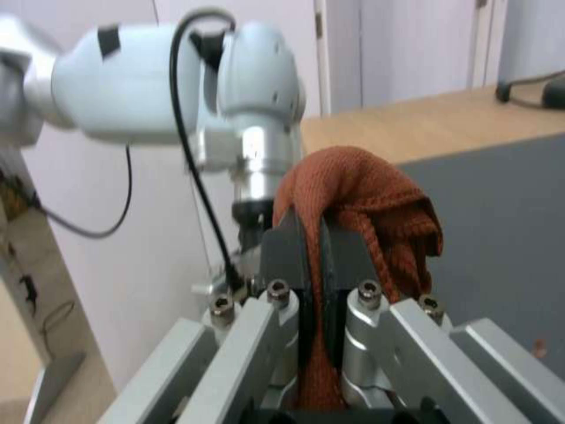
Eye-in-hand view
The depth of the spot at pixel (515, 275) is 216 millimetres.
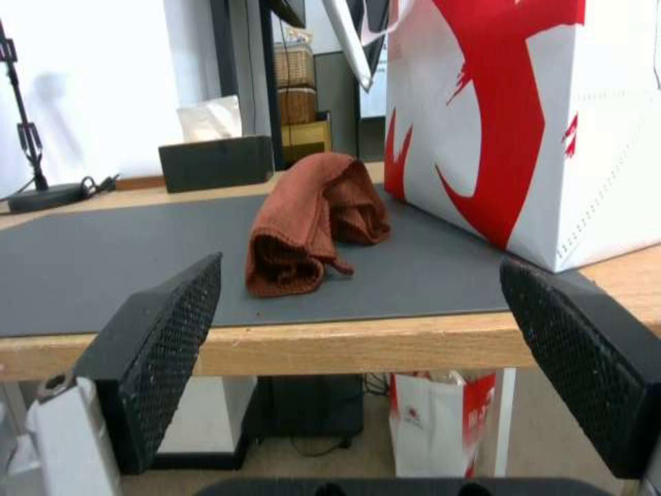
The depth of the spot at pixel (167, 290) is 95 millimetres.
